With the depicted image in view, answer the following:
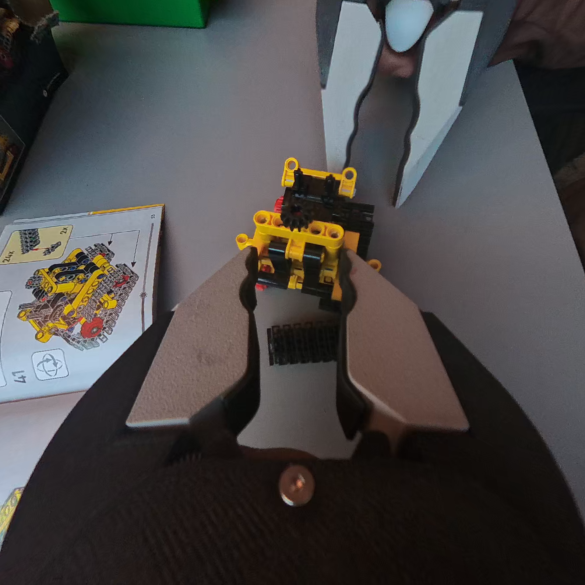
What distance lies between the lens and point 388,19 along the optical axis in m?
0.165

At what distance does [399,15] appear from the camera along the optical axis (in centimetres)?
16.1

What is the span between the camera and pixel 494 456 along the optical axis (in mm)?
58

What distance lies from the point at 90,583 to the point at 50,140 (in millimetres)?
289

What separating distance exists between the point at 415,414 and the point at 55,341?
0.605 ft

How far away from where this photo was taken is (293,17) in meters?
0.272

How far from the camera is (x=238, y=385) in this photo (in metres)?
0.072

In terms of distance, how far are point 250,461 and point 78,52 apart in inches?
14.34

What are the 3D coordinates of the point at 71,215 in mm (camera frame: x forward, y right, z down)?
(208, -153, -54)

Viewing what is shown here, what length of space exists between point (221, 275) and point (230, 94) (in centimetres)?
21.0

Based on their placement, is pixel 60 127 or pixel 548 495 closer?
pixel 548 495

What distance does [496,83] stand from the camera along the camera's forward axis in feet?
0.804

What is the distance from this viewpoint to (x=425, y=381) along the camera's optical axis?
0.236 feet

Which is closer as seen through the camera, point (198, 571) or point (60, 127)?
point (198, 571)

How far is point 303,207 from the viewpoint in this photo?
129 millimetres

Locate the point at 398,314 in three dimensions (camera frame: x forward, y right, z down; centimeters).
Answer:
(9.2, 3.3, 0.6)

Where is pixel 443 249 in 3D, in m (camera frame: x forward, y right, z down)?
(0.198, 0.104, -0.030)

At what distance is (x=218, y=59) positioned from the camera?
10.03 inches

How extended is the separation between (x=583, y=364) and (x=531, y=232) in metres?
0.089

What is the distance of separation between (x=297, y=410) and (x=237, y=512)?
0.410 ft
